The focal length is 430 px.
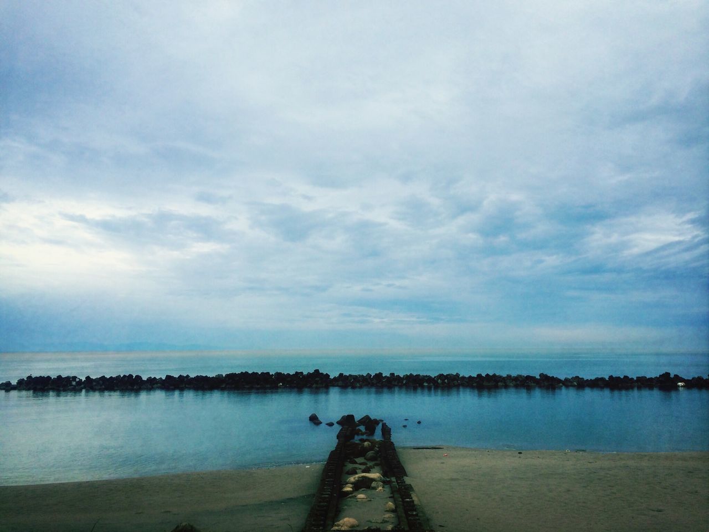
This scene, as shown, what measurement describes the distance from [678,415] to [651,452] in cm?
1234

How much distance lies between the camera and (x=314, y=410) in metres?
27.8

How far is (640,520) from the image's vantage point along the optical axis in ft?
30.3

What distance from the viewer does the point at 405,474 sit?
1198cm

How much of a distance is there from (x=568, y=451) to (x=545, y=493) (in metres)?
7.06

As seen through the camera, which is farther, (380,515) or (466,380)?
(466,380)

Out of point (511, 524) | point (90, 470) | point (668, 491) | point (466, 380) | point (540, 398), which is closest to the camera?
point (511, 524)

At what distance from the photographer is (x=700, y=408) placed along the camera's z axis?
2880cm

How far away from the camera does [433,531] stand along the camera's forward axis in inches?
303

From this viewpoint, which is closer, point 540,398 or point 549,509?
point 549,509

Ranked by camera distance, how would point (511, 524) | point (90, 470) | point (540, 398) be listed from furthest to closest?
point (540, 398) > point (90, 470) > point (511, 524)

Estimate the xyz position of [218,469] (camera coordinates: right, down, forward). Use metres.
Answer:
(-4.76, 7.13, 15.00)

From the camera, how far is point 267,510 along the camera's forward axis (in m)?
10.1

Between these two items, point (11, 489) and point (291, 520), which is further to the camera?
point (11, 489)

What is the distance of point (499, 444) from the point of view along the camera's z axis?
1869cm

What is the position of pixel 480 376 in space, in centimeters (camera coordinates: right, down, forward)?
(1275, 1113, 4334)

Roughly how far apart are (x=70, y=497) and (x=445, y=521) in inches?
387

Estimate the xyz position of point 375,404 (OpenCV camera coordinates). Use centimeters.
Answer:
(152, 988, 3061)

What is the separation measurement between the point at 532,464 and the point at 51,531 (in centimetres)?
1325

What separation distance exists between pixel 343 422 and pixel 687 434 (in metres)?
16.8

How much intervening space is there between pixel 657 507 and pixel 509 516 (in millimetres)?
3789

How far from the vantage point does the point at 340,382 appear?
4175 cm

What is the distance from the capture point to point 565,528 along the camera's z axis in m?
8.76
